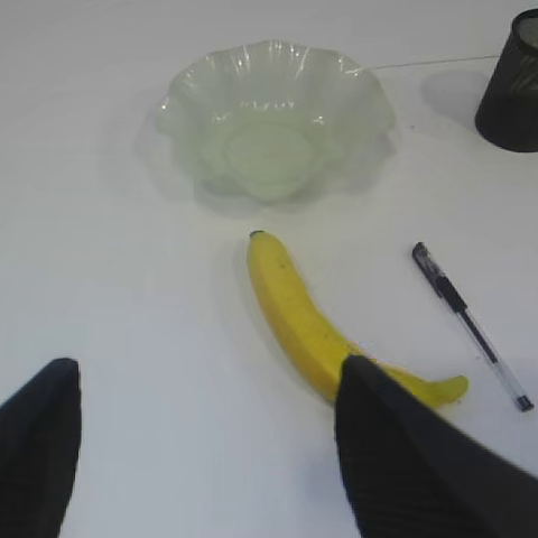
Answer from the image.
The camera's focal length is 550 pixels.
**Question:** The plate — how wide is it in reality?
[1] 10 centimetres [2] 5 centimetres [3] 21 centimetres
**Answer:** 3

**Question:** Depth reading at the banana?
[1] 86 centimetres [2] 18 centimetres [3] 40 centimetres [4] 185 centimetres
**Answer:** 3

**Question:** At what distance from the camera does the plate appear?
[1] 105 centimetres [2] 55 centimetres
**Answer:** 2

